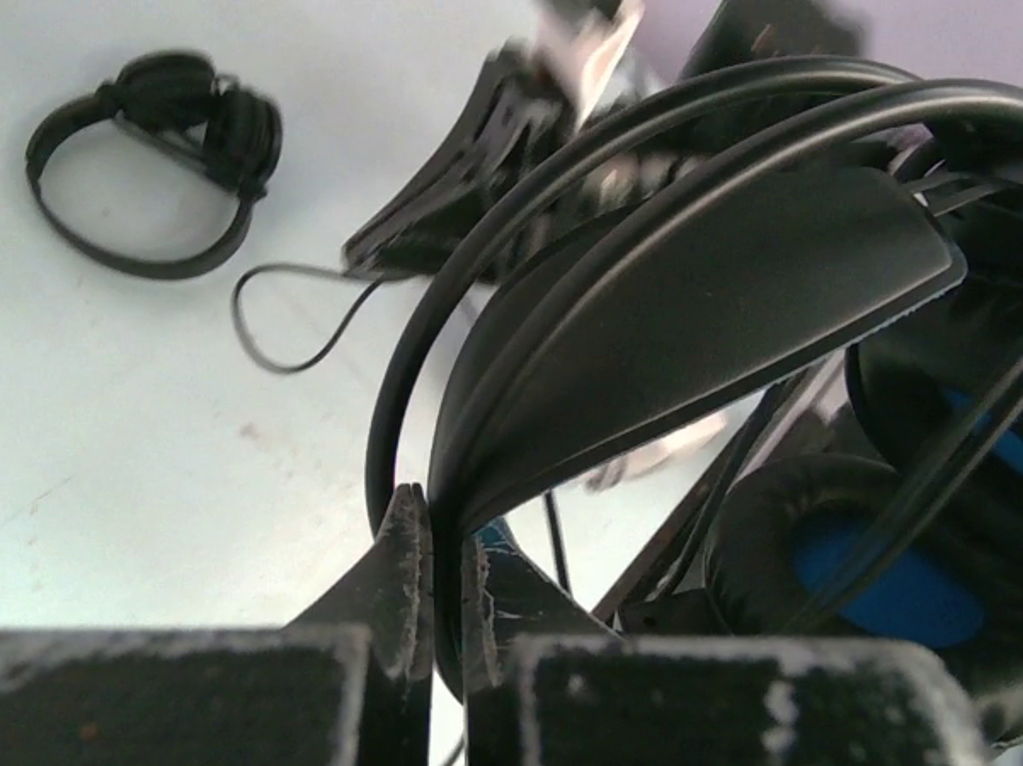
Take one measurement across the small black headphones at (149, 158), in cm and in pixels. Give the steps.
Actual size ~ 15.0 cm
Edges: (65, 103), (248, 224)
Size in the image = sqrt((248 - 65)**2 + (224 - 103)**2) = 219 px
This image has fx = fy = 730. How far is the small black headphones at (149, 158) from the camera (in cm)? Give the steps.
Depth = focal length * actual size / size in the image = 730 * 15.0 / 219 = 50.0 cm
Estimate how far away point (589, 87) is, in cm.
30.7
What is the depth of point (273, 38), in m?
0.626
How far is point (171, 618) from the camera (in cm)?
45.2
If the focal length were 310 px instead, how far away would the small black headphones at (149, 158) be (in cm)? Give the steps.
Depth = focal length * actual size / size in the image = 310 * 15.0 / 219 = 21.2 cm
